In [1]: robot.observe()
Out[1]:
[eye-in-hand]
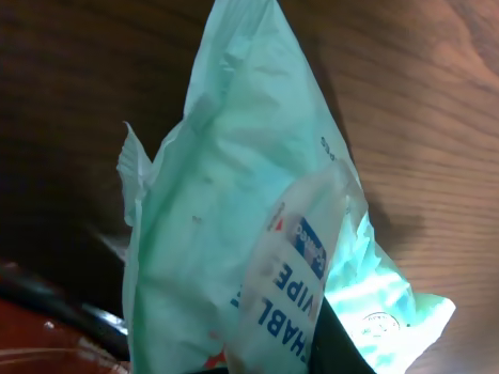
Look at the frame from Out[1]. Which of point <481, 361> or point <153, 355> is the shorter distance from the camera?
point <153, 355>

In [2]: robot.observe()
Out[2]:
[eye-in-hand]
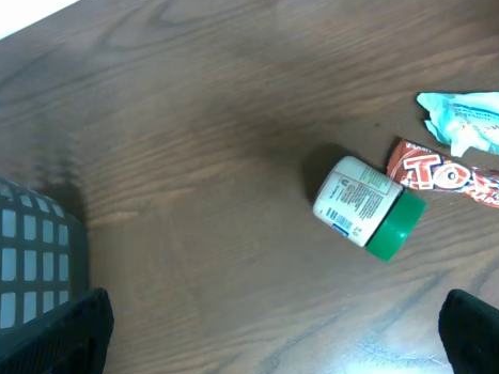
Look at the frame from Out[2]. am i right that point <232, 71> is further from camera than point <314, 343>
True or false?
true

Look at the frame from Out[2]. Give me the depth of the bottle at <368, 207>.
11.1in

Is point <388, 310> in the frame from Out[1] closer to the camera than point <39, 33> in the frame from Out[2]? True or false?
true

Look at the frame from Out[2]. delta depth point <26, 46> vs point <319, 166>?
6.0in

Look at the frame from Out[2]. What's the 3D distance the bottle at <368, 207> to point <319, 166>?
3.9in

